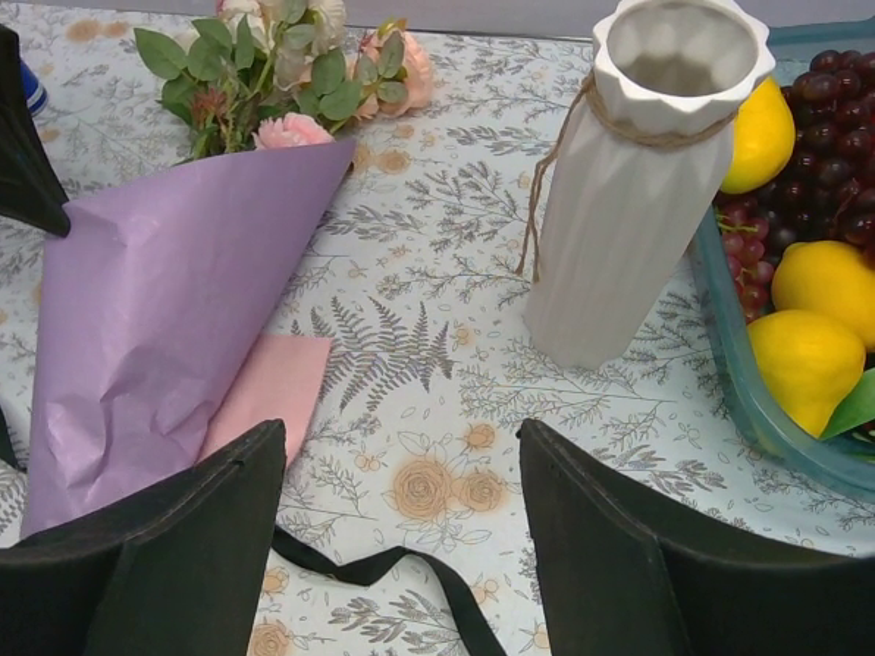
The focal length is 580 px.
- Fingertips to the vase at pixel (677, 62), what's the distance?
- 23 cm
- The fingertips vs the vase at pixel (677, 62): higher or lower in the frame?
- lower
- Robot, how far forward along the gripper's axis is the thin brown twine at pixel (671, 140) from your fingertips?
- 14 cm
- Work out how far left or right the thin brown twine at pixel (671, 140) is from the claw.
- 11 cm to the right
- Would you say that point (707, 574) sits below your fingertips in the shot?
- yes
